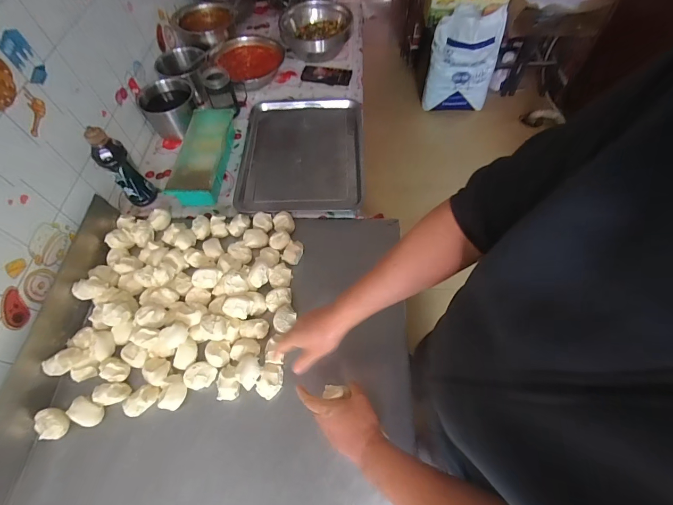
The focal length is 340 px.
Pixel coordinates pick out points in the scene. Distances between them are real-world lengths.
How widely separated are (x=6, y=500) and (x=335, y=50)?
1.318m

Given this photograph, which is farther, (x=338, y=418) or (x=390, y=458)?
(x=338, y=418)

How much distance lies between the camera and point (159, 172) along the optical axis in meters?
0.944

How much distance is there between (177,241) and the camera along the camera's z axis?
2.535ft

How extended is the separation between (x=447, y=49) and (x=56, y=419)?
82.30 inches

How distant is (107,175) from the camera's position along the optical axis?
2.573 ft

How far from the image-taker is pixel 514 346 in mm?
281

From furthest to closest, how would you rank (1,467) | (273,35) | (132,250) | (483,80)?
(483,80), (273,35), (132,250), (1,467)

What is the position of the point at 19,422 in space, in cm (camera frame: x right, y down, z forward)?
(-57.0, 30.5, 60.2)

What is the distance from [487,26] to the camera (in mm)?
1630

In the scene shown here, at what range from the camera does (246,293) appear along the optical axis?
28.04 inches

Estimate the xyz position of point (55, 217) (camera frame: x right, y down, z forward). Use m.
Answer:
(-0.573, -0.072, 0.682)

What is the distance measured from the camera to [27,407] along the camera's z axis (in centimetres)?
61.6

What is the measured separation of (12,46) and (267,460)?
0.860 meters

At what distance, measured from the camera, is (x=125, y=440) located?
2.039 feet

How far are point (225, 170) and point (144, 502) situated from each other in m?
0.745

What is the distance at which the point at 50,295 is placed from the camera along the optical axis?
67.6 centimetres

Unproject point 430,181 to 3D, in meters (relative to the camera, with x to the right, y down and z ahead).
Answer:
(0.529, -0.398, 1.892)

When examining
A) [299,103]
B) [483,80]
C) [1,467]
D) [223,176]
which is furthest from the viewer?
[483,80]

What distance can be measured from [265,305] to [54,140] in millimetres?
542

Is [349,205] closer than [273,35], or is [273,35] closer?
[349,205]

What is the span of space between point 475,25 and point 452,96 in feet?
1.246

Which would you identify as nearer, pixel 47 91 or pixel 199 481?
pixel 199 481
